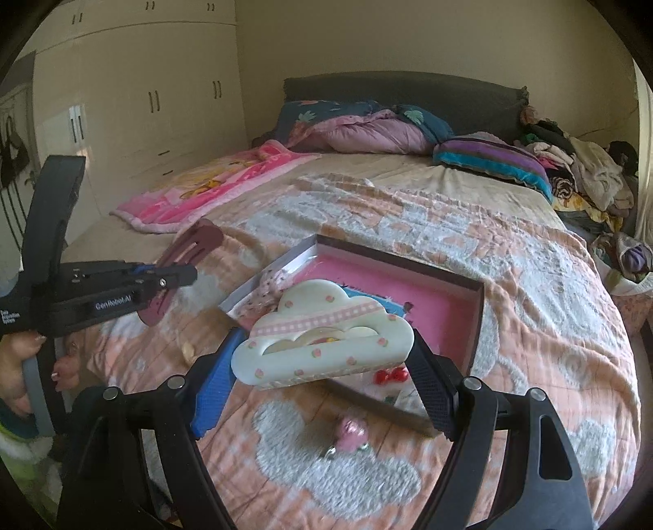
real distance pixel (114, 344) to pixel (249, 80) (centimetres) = 299.5
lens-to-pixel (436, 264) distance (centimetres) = 41.2
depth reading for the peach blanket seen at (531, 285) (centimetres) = 34.5
